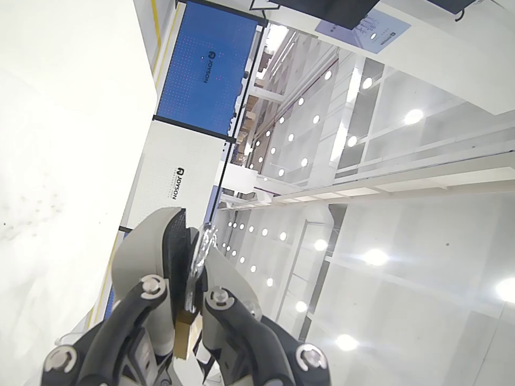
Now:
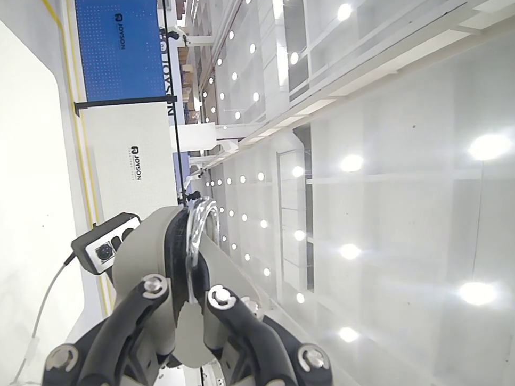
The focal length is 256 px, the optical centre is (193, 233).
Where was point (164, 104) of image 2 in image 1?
[222, 141]
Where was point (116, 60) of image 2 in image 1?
[195, 90]
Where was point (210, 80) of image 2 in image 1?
[267, 133]
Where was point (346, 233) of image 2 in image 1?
[348, 323]
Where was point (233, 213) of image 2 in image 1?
[244, 260]
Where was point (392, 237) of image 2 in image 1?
[393, 344]
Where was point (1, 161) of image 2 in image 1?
[99, 160]
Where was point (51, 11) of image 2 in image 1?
[156, 29]
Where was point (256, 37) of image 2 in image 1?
[323, 111]
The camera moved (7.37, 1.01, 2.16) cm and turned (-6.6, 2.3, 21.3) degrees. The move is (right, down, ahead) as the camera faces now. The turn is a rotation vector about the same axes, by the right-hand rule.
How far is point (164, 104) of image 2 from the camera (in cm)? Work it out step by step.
Same point in image 1: (222, 141)
Lens distortion: small
Corrected for the turn = (222, 141) rotated by (6.6, -2.3, -21.3) degrees = (170, 104)
Disparity in x = 170 - 164 = 6 px, too small to triangulate
Depth by eye ≈ 286.7 cm
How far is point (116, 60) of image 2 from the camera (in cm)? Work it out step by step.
Same point in image 1: (195, 90)
Lens distortion: small
Corrected for the turn = (195, 90) rotated by (6.6, -2.3, -21.3) degrees = (123, 60)
Disparity in x = 123 - 116 = 7 px, too small to triangulate
Depth by eye ≈ 271.1 cm
